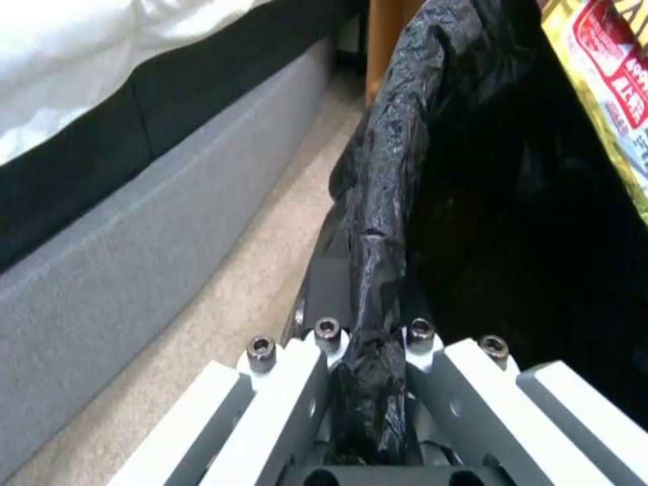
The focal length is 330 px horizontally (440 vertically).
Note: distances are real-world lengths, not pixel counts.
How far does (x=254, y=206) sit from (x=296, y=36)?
302 mm

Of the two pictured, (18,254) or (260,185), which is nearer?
(18,254)

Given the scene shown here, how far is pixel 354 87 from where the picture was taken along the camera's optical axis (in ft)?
3.77

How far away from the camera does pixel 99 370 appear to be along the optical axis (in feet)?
1.46

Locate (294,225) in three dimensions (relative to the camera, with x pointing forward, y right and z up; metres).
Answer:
(0.692, -0.064, 0.032)

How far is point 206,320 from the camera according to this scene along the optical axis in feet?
1.77

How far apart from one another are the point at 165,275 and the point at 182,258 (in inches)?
1.35

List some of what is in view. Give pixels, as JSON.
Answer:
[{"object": "crinkly black bag", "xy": [385, 203]}]

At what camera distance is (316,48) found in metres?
0.89

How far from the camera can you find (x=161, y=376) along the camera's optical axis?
476 millimetres

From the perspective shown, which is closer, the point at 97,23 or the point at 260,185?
the point at 97,23

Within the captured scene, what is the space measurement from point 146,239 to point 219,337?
0.499ft

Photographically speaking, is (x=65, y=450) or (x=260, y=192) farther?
(x=260, y=192)

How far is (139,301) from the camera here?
0.47 metres

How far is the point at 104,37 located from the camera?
0.32 metres

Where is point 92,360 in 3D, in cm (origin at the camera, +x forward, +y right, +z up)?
(43.2, -30.6, -11.2)

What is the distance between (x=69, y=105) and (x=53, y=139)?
0.05 meters

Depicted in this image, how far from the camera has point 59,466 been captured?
402 millimetres
